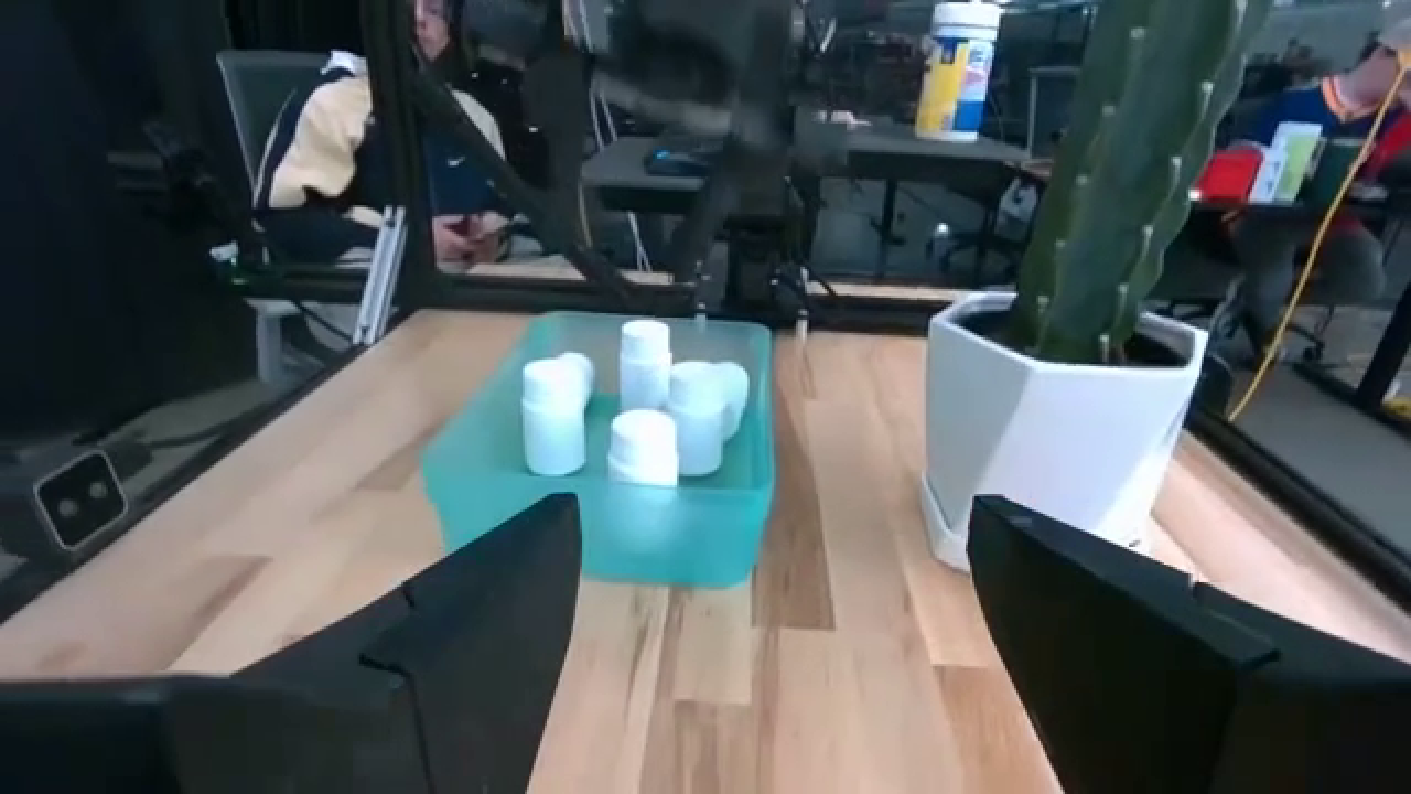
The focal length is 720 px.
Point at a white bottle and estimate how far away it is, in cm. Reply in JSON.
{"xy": [552, 400], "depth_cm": 47.0}
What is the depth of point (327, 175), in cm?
151.7
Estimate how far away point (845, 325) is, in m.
0.770
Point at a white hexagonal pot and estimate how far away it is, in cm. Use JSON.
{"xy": [1050, 433], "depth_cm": 34.6}
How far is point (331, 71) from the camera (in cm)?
161.1
